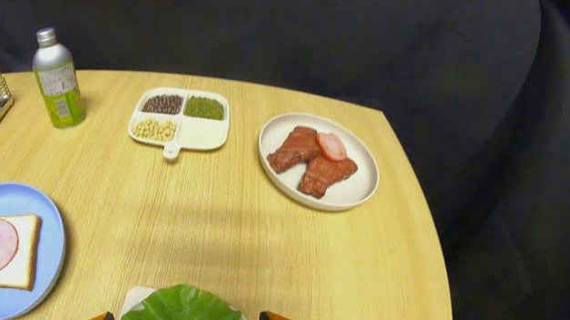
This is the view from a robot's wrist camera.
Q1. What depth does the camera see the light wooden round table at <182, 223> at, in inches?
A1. Estimated at 13.4 in.

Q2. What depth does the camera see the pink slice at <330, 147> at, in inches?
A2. Estimated at 19.2 in.

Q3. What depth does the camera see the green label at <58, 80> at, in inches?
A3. Estimated at 13.1 in.

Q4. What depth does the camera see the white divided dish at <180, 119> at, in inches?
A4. Estimated at 18.5 in.

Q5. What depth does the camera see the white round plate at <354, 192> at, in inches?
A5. Estimated at 18.3 in.

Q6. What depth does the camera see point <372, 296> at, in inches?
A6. Estimated at 13.5 in.

